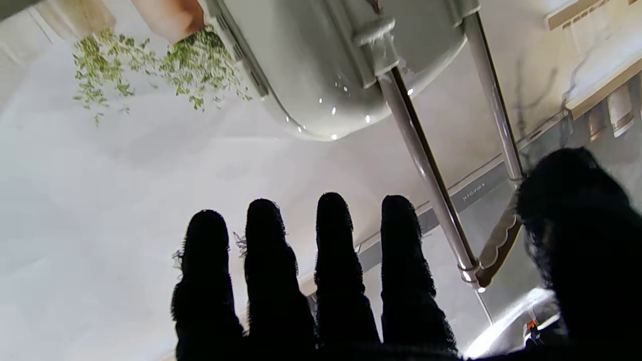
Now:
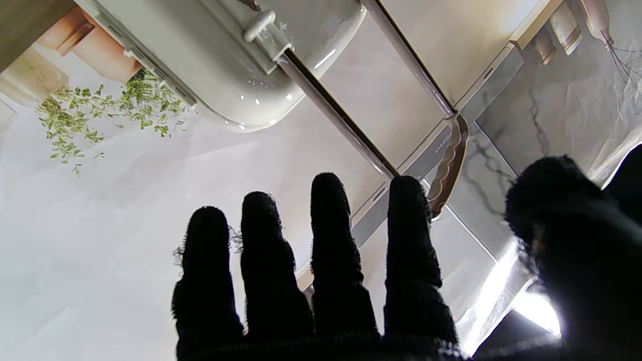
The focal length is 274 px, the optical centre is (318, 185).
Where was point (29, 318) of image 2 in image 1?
[2, 258]
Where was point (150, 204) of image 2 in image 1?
[162, 175]
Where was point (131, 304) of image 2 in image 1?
[112, 271]
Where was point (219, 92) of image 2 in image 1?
[302, 91]
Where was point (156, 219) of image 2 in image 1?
[163, 191]
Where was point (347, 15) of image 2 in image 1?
[452, 44]
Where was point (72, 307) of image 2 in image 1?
[51, 259]
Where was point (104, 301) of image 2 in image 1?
[85, 261]
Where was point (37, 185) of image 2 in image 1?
[51, 123]
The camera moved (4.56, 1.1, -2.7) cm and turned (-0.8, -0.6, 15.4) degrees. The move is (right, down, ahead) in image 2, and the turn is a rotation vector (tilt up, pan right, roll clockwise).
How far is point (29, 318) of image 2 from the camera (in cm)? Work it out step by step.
Match in image 1: (2, 258)
Lens distortion: too large to triangulate
Depth ≈ 44.4 cm
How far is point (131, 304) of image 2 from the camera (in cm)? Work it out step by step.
Match in image 1: (112, 271)
Lens distortion: small
With the camera's turn undone = (112, 271) rotated by (0.8, 0.6, -15.4) degrees = (147, 317)
Parallax in x = 147 - 131 = 16 px
Pixels from centre = 147 - 318 = -171 px
Depth = (focal length * move right - pixels from centre * move ahead) / parallax = (274 * 4.56 - (-171) * (-2.7)) / 16 = (1249.44 - 461.7) / 16 = 787.74 / 16 = 49.2 cm
